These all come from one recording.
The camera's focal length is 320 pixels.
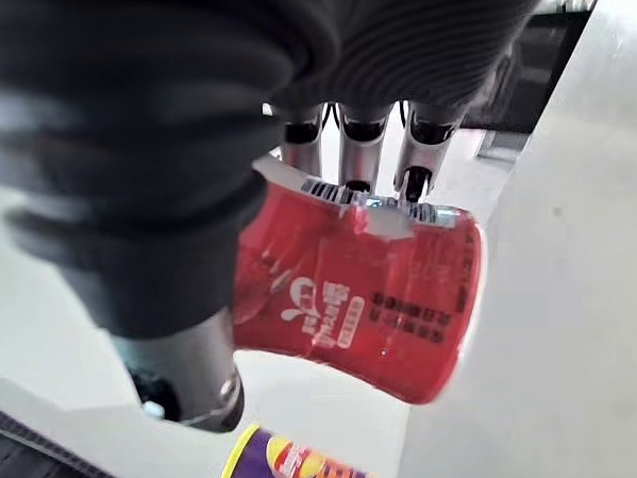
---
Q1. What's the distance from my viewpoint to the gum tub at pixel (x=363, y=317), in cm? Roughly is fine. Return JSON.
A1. {"estimate_cm": 10}

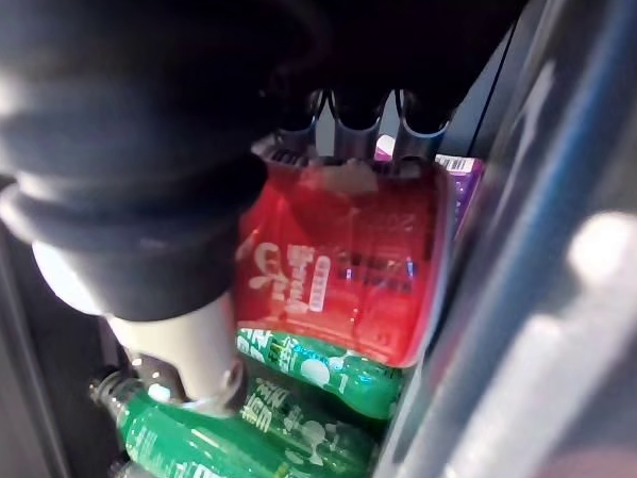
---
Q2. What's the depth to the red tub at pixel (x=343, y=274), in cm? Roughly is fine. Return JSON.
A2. {"estimate_cm": 9}

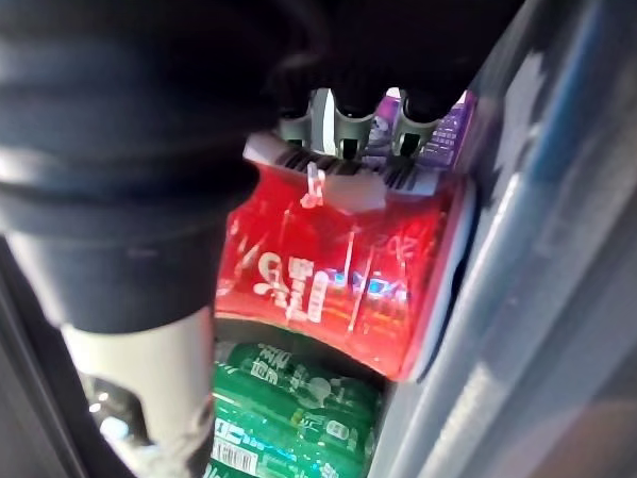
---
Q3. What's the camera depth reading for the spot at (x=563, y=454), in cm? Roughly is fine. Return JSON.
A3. {"estimate_cm": 7}

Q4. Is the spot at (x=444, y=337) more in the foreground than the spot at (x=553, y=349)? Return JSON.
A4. {"estimate": false}

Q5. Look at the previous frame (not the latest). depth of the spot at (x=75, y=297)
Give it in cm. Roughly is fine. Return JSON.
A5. {"estimate_cm": 6}

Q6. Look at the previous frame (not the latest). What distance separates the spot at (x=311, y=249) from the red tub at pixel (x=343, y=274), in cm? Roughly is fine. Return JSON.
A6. {"estimate_cm": 1}

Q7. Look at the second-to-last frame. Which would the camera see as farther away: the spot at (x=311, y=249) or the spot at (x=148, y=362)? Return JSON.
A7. {"estimate": "spot at (x=311, y=249)"}

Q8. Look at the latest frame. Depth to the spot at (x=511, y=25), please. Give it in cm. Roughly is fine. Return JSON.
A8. {"estimate_cm": 12}

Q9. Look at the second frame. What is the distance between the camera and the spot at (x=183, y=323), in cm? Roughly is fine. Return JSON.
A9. {"estimate_cm": 7}

